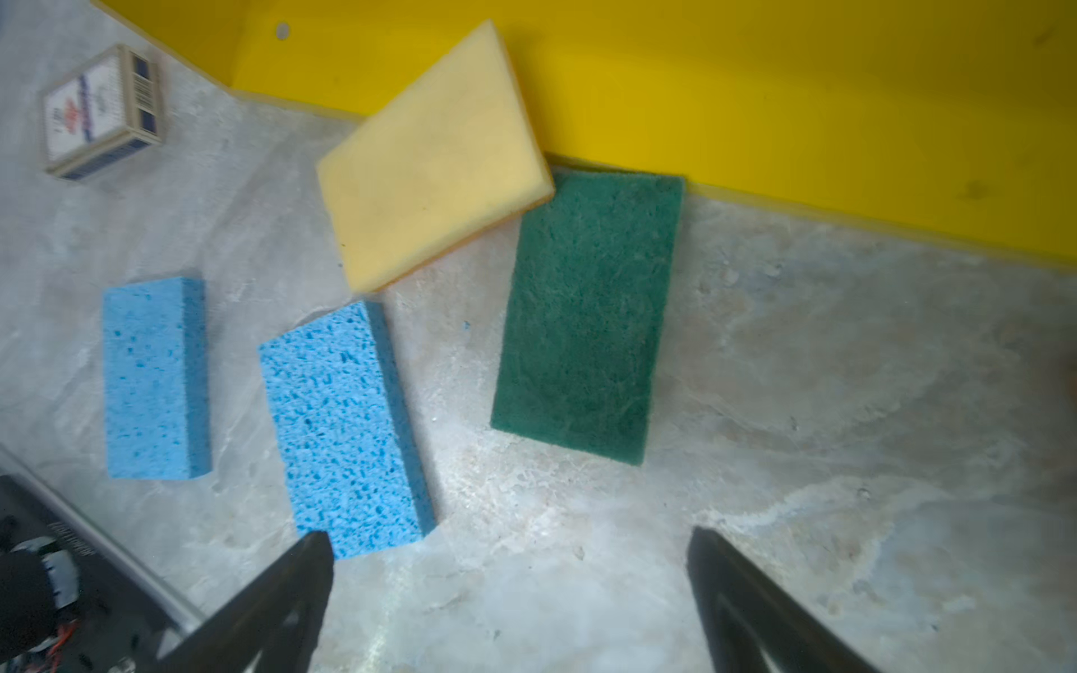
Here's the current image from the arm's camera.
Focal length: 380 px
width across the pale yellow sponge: 72 mm.
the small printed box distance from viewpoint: 254 mm.
